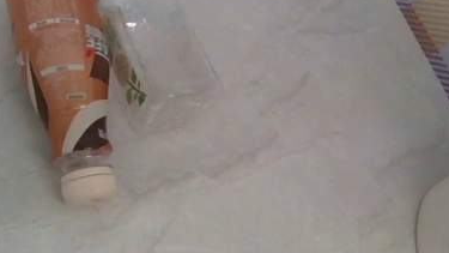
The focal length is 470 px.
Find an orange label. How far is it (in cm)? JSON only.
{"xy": [64, 53], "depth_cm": 28.8}
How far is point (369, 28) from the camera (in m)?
0.595
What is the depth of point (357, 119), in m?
0.494
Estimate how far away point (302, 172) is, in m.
0.417
